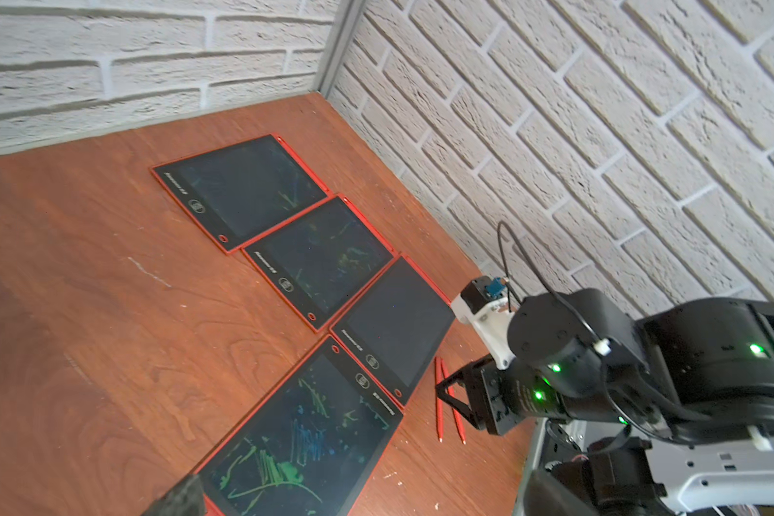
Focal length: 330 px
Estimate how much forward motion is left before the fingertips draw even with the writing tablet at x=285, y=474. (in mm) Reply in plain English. About 154 mm along the axis.
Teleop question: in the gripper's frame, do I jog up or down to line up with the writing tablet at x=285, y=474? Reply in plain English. You'd move down.
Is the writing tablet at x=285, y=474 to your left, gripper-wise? Yes.
